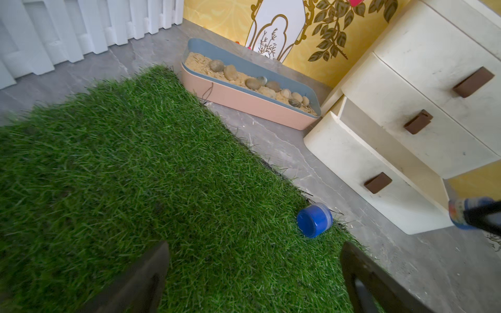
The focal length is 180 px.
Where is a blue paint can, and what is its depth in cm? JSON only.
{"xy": [314, 216], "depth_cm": 21.5}
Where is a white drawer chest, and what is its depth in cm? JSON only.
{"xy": [400, 126], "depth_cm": 32.6}
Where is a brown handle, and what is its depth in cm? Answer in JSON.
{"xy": [381, 180], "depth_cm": 29.2}
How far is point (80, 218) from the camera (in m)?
0.148
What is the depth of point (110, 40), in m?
0.261
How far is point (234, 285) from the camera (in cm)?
16.9
